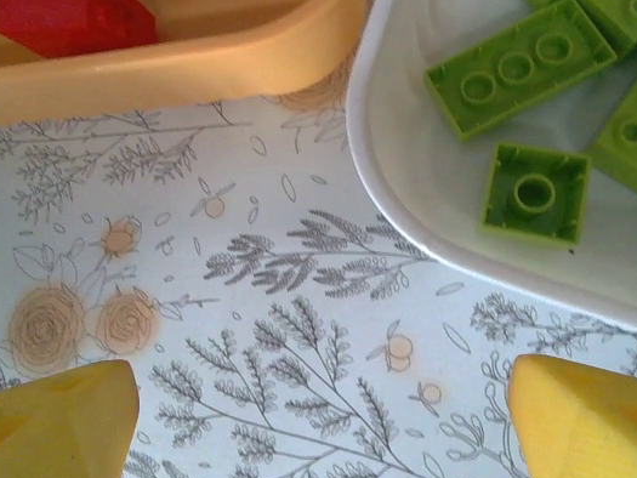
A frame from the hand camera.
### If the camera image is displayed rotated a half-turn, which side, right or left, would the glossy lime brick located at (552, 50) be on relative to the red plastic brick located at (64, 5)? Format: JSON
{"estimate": "left"}

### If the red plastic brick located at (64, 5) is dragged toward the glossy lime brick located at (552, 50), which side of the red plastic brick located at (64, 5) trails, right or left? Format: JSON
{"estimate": "left"}

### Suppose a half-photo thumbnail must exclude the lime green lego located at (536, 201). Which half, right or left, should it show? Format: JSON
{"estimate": "left"}

